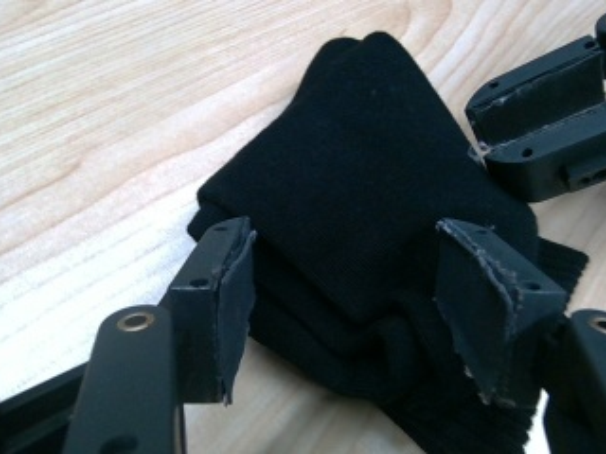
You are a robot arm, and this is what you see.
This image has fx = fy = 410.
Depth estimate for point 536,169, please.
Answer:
The estimated depth of point 536,169 from the camera is 113 mm.
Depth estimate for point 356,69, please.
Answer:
The estimated depth of point 356,69 from the camera is 110 mm.
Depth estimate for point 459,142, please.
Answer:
The estimated depth of point 459,142 from the camera is 105 mm.
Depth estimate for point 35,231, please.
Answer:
The estimated depth of point 35,231 from the camera is 120 mm.
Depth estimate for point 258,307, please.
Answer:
The estimated depth of point 258,307 from the camera is 95 mm.
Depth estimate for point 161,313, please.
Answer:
The estimated depth of point 161,313 from the camera is 66 mm.
